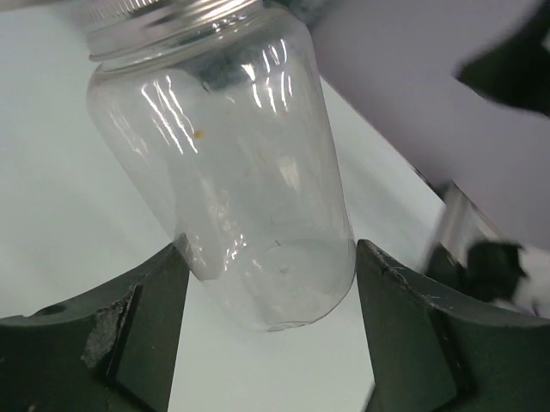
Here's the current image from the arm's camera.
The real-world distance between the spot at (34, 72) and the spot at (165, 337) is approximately 47cm.
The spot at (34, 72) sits 43cm from the camera.
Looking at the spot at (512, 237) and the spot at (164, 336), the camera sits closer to the spot at (164, 336).
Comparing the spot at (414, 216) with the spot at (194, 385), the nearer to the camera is the spot at (194, 385).
